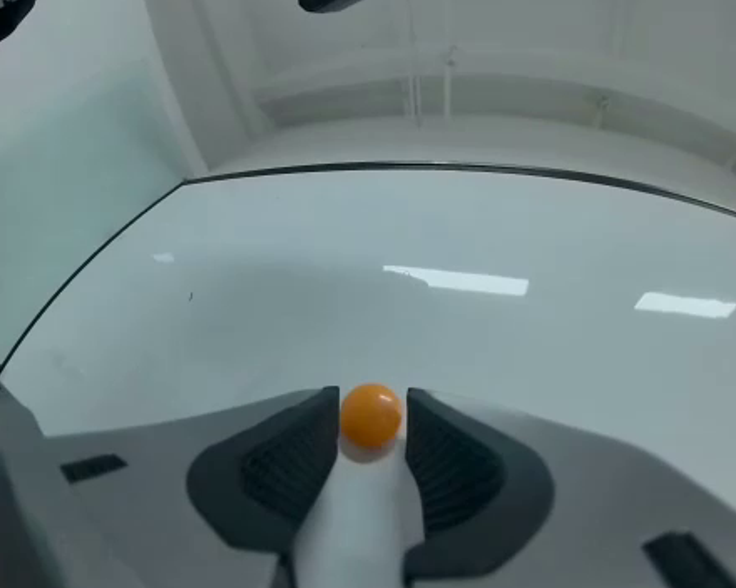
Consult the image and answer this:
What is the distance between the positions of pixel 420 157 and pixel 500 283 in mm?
1169

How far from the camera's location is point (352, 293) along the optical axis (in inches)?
7.22

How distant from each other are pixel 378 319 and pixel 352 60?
2175mm

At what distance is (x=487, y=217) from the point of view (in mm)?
213

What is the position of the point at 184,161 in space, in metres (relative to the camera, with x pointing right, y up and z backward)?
(-1.258, 0.874, -1.354)

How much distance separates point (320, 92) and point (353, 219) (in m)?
2.19

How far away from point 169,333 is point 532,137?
1.83m

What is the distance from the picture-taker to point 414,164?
30.8 centimetres

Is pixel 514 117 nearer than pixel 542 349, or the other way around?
pixel 542 349

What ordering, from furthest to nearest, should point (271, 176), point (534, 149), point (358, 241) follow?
1. point (534, 149)
2. point (271, 176)
3. point (358, 241)

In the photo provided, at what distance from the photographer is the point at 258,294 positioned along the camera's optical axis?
0.652 feet

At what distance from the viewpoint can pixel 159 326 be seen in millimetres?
194

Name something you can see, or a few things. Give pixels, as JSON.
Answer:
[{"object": "magnet", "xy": [370, 413]}]

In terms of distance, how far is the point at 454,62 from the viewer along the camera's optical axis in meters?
1.21

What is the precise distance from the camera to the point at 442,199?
0.24 metres

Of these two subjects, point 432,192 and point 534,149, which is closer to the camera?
point 432,192

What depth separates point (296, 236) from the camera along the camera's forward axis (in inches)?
9.64

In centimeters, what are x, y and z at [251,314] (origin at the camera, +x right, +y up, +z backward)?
(-8.9, -1.7, -18.6)
